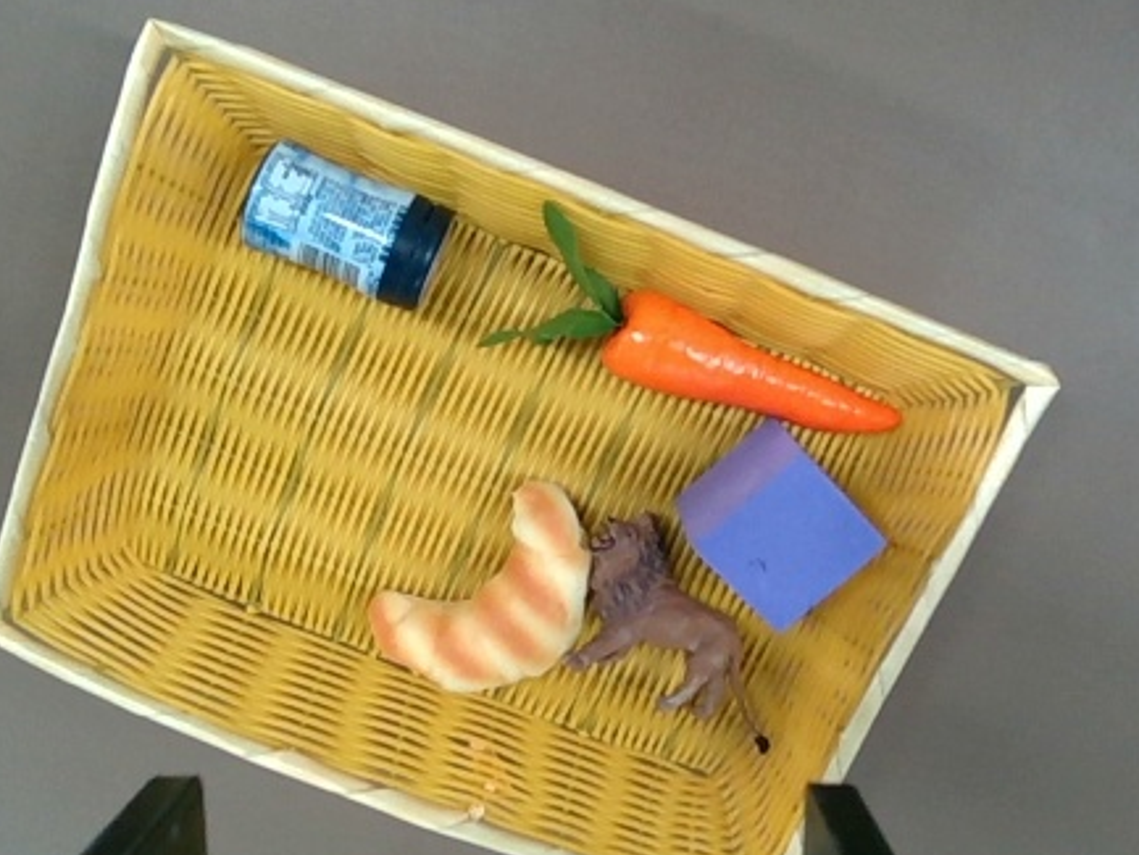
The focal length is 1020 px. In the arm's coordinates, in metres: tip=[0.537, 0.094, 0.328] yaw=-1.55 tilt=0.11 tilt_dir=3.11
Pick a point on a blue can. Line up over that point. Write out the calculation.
Blue can: pixel (374, 235)
Spot straight below the gripper: (556, 405)
Error right in the picture ≈ -0.071 m
Error up in the picture ≈ 0.082 m
Picture right, in the arm's axes = (cos(yaw), sin(yaw)) = (cos(-1.55), sin(-1.55)) = (0.021, -1.000)
Picture up, in the arm's axes = (-sin(yaw), cos(yaw)) = (1.000, 0.021)
Move = error right × picture right + error up × picture up = -0.071 × (0.021, -1.000) + 0.082 × (1.000, 0.021) = (0.081, 0.073) m
New position = tip + move = (0.537, 0.094) + (0.081, 0.073) = (0.618, 0.167) m
Length of the move = √(0.081² + 0.073²) = 0.109 m
Lined up already (within 0.02 m)? 0.109 ≥ 0.02, so no
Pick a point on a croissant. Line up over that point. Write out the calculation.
Croissant: pixel (490, 640)
Spot straight below the gripper: (556, 405)
Error right in the picture ≈ -0.031 m
Error up in the picture ≈ -0.104 m
Picture right, in the arm's axes = (cos(yaw), sin(yaw)) = (cos(-1.55), sin(-1.55)) = (0.021, -1.000)
Picture up, in the arm's axes = (-sin(yaw), cos(yaw)) = (1.000, 0.021)
Move = error right × picture right + error up × picture up = -0.031 × (0.021, -1.000) + (-0.104) × (1.000, 0.021) = (-0.105, 0.029) m
New position = tip + move = (0.537, 0.094) + (-0.105, 0.029) = (0.432, 0.123) m
Length of the move = √((-0.105)² + 0.029²) = 0.109 m
Lined up already (within 0.02 m)? 0.109 ≥ 0.02, so no
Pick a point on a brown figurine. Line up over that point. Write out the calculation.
Brown figurine: pixel (643, 603)
Spot straight below the gripper: (556, 405)
Error right in the picture ≈ 0.040 m
Error up in the picture ≈ -0.089 m
Picture right, in the arm's axes = (cos(yaw), sin(yaw)) = (cos(-1.55), sin(-1.55)) = (0.021, -1.000)
Picture up, in the arm's axes = (-sin(yaw), cos(yaw)) = (1.000, 0.021)
Move = error right × picture right + error up × picture up = 0.040 × (0.021, -1.000) + (-0.089) × (1.000, 0.021) = (-0.088, -0.042) m
New position = tip + move = (0.537, 0.094) + (-0.088, -0.042) = (0.449, 0.052) m
Length of the move = √((-0.088)² + (-0.042)²) = 0.098 m
Lined up already (within 0.02 m)? 0.098 ≥ 0.02, so no
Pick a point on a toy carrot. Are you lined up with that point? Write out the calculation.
Toy carrot: pixel (666, 345)
Spot straight below the gripper: (556, 405)
Error right in the picture ≈ 0.049 m
Error up in the picture ≈ 0.033 m
Picture right, in the arm's axes = (cos(yaw), sin(yaw)) = (cos(-1.55), sin(-1.55)) = (0.021, -1.000)
Picture up, in the arm's axes = (-sin(yaw), cos(yaw)) = (1.000, 0.021)
Move = error right × picture right + error up × picture up = 0.049 × (0.021, -1.000) + 0.033 × (1.000, 0.021) = (0.034, -0.048) m
New position = tip + move = (0.537, 0.094) + (0.034, -0.048) = (0.571, 0.046) m
Length of the move = √(0.034² + (-0.048)²) = 0.059 m
Lined up (within 0.02 m)? 0.059 ≥ 0.02, so no
